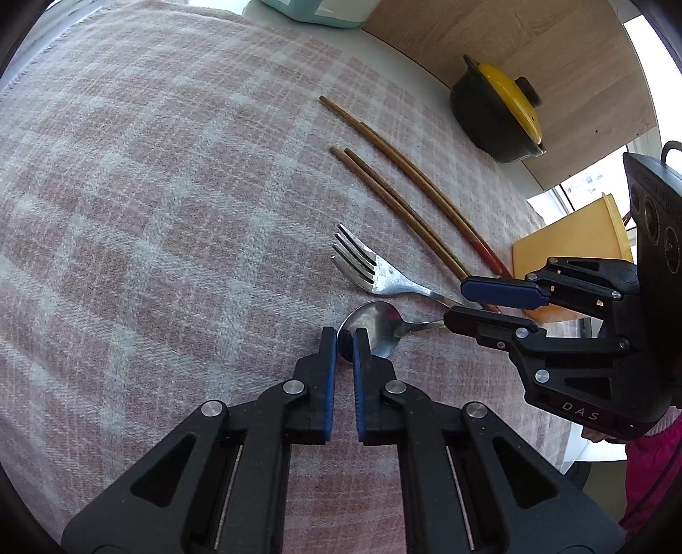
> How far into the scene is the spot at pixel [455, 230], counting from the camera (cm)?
Roughly 20.6 cm
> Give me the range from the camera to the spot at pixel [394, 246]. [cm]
Roughly 16.5 cm
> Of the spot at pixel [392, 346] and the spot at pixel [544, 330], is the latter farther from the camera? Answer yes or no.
No
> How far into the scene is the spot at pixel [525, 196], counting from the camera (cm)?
Roughly 36.2 cm
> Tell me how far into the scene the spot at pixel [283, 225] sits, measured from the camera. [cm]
Roughly 13.2 cm
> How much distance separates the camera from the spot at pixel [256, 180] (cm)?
Roughly 13.1 cm
